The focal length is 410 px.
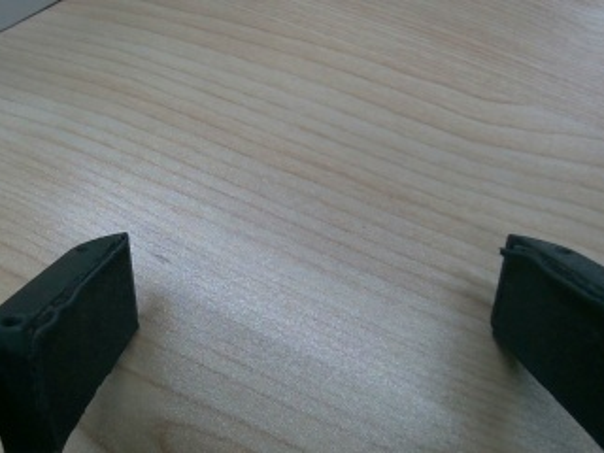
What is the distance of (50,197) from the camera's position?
0.367 feet

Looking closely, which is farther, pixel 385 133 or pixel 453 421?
pixel 385 133

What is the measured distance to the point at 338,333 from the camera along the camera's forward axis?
9.8cm

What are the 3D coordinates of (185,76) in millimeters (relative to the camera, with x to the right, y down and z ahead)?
(-39, -50, 135)

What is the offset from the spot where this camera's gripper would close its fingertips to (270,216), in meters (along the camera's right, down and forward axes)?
(-0.010, -0.009, -0.001)

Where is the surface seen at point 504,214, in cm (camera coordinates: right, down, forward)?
(5.5, -0.3, 11.5)

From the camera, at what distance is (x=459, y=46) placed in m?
0.147

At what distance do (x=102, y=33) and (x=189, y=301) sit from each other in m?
0.109

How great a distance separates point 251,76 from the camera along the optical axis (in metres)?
0.136

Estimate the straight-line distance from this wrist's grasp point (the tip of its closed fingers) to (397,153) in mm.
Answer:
40

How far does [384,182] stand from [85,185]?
8.6 cm

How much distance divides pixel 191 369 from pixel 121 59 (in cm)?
10.8

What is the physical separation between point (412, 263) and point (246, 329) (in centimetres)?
4.5

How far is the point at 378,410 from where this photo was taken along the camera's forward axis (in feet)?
0.298

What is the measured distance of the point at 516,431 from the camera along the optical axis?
0.297ft

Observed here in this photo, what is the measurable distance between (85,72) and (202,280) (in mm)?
88

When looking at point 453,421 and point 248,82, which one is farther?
point 248,82

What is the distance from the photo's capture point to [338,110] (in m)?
0.131

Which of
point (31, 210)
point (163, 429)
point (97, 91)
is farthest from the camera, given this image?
point (97, 91)

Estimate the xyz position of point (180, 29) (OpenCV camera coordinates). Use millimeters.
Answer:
(-44, -72, 146)

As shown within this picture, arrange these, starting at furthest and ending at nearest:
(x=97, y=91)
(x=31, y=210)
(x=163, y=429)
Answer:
1. (x=97, y=91)
2. (x=31, y=210)
3. (x=163, y=429)

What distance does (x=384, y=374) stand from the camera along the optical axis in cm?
9.4

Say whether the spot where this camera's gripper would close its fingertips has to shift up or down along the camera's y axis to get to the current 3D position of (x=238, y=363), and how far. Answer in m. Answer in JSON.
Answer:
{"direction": "down", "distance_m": 0.025}

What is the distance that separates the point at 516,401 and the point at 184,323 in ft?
0.254

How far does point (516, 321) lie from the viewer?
0.081 metres

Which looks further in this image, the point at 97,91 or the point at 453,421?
the point at 97,91

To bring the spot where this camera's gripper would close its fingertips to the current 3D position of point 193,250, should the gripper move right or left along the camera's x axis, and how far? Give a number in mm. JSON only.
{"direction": "left", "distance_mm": 30}
